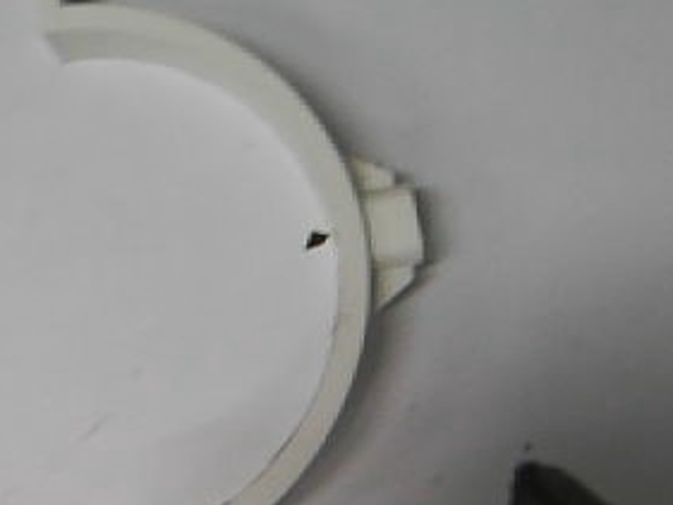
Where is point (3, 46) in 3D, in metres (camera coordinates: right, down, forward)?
(-0.078, -0.048, 0.271)

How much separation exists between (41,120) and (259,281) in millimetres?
63

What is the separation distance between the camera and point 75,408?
25.9cm

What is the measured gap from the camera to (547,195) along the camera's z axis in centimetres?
27.0

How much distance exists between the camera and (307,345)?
263 mm

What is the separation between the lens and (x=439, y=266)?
0.266m

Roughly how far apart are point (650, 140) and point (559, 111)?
0.021 m

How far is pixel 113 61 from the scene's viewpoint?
0.271 meters

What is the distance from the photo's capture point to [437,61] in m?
0.274

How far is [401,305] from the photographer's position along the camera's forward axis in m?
0.265

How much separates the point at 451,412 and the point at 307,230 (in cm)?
5.1

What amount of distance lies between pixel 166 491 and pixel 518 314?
8.7cm

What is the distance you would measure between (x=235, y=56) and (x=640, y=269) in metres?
0.100

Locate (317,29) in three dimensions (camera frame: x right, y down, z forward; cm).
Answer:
(-0.5, -5.2, 27.4)

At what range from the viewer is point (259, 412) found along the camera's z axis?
260mm

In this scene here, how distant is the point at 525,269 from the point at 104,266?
0.309 feet

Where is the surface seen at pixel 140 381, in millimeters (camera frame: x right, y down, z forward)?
(-44, 29, 260)

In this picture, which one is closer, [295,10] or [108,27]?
[108,27]

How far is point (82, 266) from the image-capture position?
0.264 m
